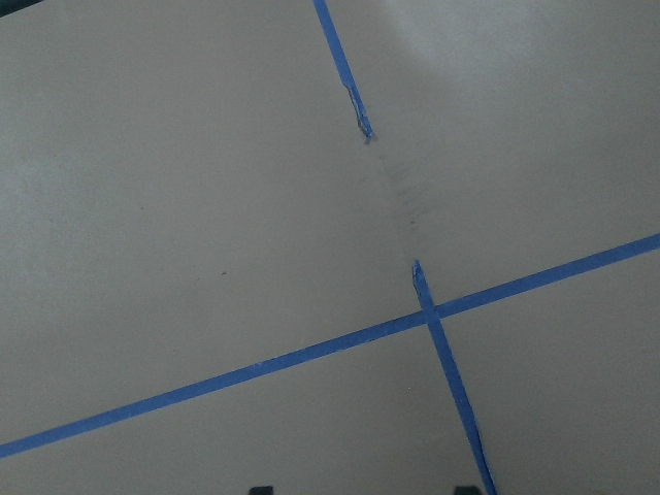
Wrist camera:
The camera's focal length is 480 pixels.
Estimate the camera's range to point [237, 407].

~363 mm

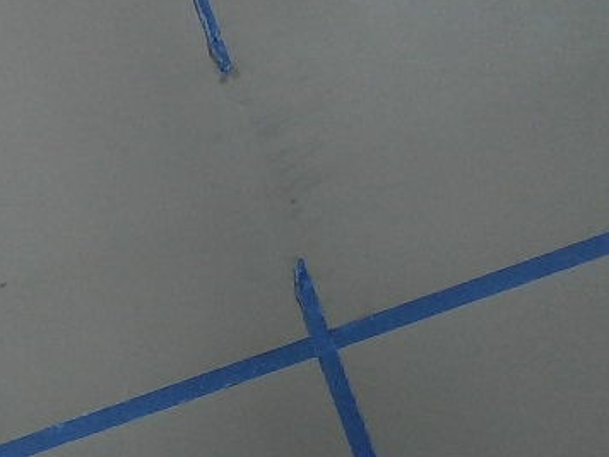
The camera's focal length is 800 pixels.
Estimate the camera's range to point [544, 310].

~390 mm

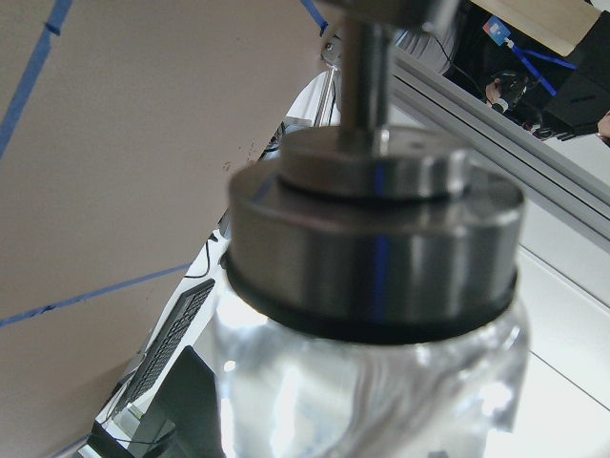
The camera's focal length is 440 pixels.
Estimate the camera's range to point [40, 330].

~462 mm

